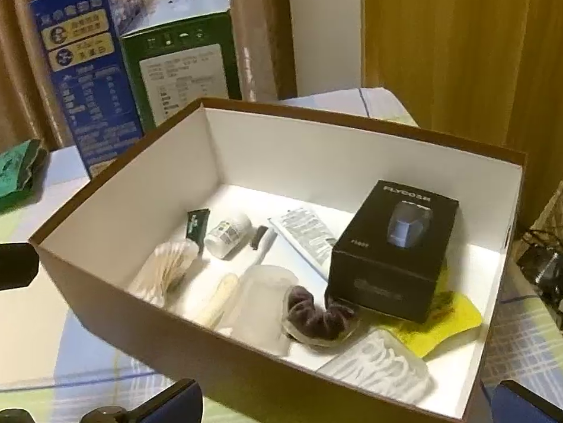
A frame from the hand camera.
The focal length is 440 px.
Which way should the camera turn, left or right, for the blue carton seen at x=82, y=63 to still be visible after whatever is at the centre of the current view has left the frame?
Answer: Left.
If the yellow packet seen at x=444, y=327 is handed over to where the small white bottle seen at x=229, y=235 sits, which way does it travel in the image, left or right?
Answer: Left.
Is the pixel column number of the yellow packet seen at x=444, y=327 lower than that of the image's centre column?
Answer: No.
